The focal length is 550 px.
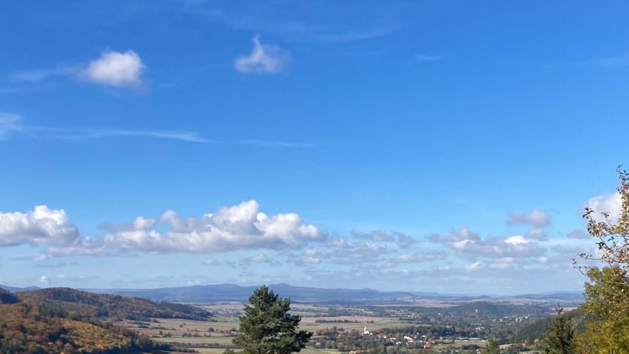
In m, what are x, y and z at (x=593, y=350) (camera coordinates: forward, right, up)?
(38.53, 20.98, -13.05)

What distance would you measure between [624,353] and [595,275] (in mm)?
22196

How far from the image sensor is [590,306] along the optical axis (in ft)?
52.6

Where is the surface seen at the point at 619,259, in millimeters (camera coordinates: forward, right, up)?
(12845, 7591, -2033)

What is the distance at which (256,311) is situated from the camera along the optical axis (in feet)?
130

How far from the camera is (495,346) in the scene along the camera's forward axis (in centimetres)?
6781

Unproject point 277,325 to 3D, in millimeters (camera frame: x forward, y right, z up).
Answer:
(38622, -2558, -10577)

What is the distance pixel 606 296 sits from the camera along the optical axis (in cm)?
1485

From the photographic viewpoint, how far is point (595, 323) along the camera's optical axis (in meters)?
36.5

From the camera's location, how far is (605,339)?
113 feet

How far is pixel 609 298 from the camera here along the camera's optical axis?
14.2m

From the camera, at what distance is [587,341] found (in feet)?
128

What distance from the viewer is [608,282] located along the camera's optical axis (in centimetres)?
1342
